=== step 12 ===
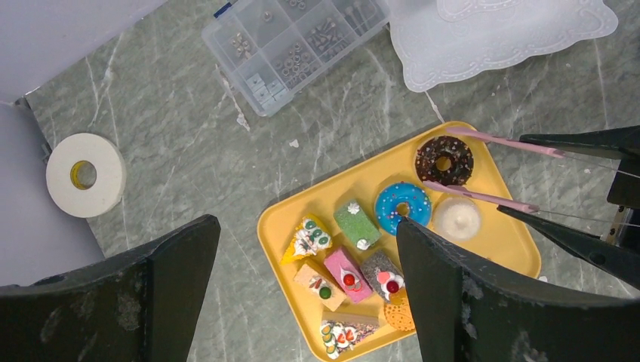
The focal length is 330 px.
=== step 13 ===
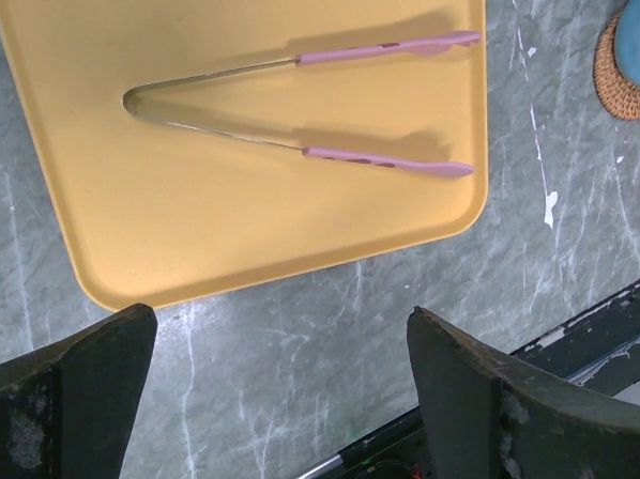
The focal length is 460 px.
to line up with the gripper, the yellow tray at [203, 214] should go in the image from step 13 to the right.
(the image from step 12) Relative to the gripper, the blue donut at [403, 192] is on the right.
